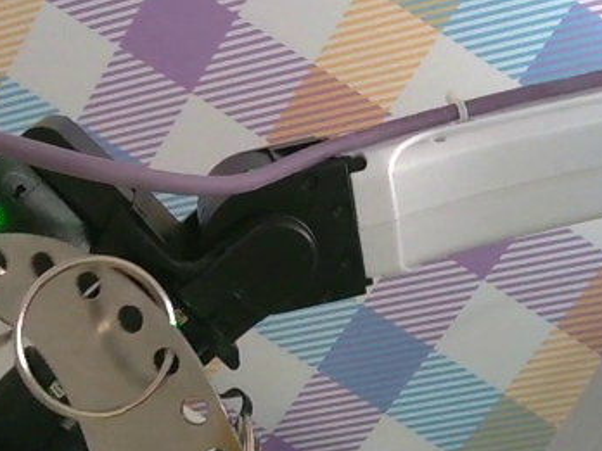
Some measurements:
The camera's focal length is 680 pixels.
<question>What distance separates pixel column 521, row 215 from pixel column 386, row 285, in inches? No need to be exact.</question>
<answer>17 inches</answer>
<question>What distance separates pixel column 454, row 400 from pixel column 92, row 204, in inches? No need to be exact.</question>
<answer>22 inches</answer>
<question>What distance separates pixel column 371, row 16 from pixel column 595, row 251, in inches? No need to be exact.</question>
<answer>13 inches</answer>
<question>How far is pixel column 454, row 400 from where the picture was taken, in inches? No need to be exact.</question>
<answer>29 inches</answer>
